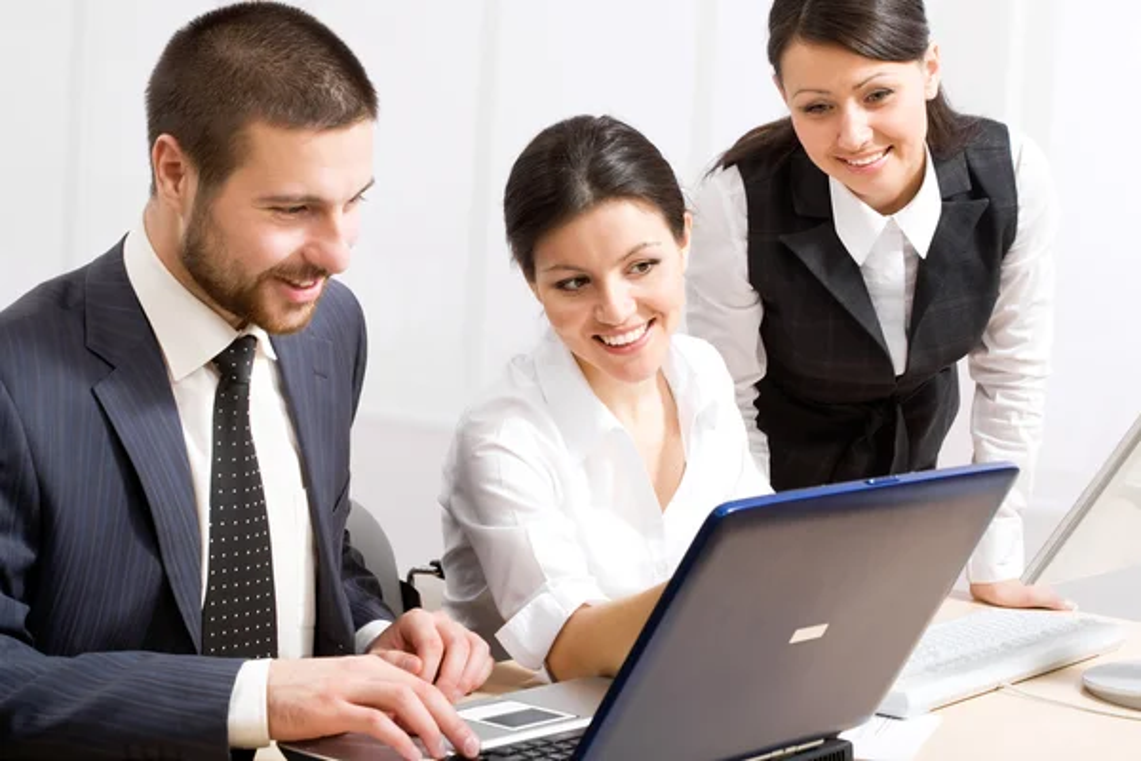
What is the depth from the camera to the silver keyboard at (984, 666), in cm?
252.2
